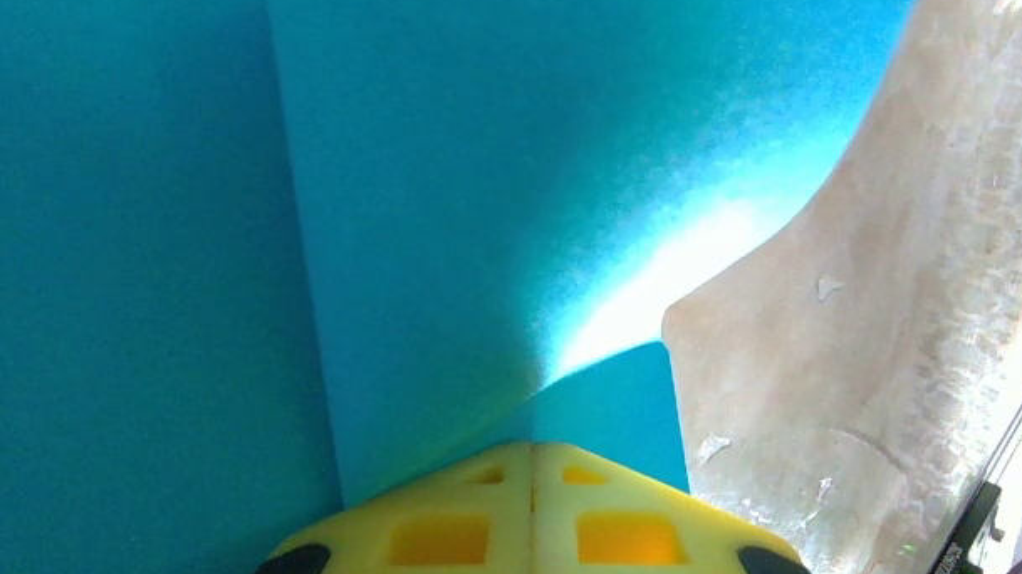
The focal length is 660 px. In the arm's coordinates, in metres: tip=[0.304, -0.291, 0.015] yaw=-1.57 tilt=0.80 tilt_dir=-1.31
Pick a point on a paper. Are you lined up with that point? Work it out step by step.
Paper: pixel (505, 163)
Going straight down, the gripper lands at: (524, 471)
Error right in the picture ≈ -0.007 m
Error up in the picture ≈ 0.046 m
Picture right, in the arm's axes = (cos(yaw), sin(yaw)) = (cos(-1.57), sin(-1.57)) = (0.001, -1.000)
Picture up, in the arm's axes = (-sin(yaw), cos(yaw)) = (1.000, 0.001)
Move = error right * picture right + error up * picture up = -0.007 * (0.001, -1.000) + 0.046 * (1.000, 0.001) = (0.046, 0.007) m
New position = tip + move = (0.304, -0.291) + (0.046, 0.007) = (0.350, -0.284) m
Length of the move = sqrt(0.046^2 + 0.007^2) = 0.047 m
Lined up (within 0.02 m)? 0.047 >= 0.02, so no
